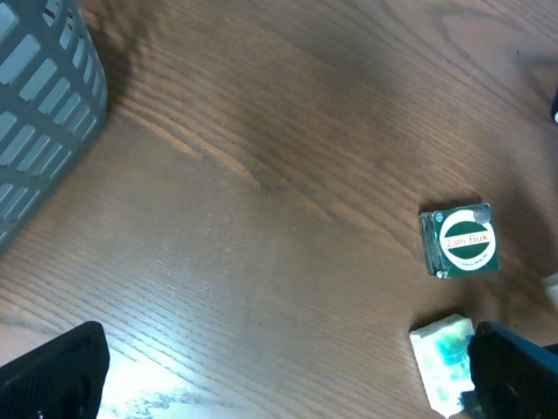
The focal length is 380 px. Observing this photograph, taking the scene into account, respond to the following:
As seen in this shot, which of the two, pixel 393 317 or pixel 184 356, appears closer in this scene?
pixel 184 356

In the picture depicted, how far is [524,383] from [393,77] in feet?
1.181

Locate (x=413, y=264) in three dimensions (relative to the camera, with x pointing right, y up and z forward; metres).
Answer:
(0.130, -0.053, 0.362)

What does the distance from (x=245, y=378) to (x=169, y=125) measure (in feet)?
0.777

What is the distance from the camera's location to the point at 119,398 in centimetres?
31.5

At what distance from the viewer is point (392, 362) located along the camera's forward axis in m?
0.348

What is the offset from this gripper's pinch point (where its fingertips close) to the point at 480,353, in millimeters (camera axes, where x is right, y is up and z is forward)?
(47, 0, -7)

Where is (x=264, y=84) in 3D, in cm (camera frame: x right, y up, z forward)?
(-1.4, 12.0, 36.3)

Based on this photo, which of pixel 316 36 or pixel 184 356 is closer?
pixel 184 356

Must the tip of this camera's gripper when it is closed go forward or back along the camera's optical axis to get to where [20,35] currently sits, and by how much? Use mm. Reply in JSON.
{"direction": "forward", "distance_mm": 70}

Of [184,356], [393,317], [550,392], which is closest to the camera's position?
[550,392]

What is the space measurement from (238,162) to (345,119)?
113 mm

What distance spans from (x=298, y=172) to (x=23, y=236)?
24.3cm

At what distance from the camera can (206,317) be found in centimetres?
33.2

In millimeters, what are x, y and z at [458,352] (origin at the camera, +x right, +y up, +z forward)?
(156, -124, 323)

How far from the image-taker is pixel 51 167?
0.275 meters

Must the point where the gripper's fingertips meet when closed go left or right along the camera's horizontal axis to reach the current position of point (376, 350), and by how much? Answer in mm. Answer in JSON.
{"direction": "right", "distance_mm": 89}

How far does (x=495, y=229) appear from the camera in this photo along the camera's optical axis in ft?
1.239

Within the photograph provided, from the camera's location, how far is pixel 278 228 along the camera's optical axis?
1.144ft

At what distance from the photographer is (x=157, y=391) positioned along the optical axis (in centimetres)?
31.9

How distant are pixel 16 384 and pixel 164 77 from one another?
327 mm

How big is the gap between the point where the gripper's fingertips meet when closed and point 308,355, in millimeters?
264

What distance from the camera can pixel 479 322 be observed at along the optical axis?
0.364 m

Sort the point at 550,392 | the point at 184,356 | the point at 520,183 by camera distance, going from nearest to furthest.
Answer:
the point at 550,392, the point at 184,356, the point at 520,183

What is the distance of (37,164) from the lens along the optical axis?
0.819ft

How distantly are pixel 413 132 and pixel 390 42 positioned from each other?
0.097m
